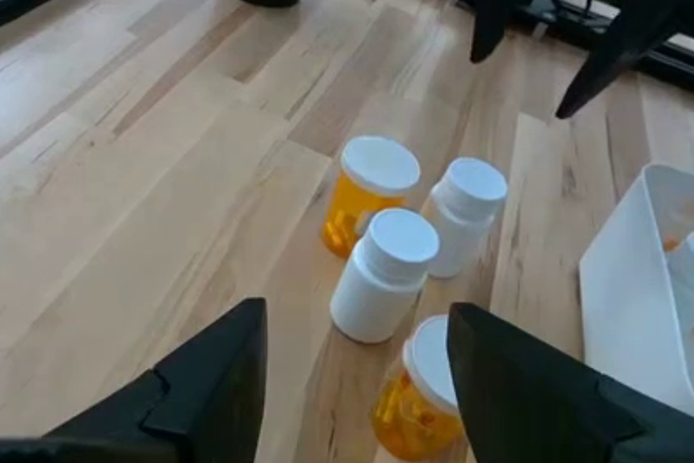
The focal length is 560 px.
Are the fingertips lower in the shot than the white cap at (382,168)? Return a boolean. true
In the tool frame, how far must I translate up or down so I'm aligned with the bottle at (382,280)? down 6.0 cm
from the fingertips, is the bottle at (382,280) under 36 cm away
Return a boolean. true
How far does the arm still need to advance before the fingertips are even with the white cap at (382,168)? about 21.2 cm
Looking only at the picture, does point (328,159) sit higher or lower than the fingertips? higher
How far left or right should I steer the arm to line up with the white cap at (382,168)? right 2.7 cm
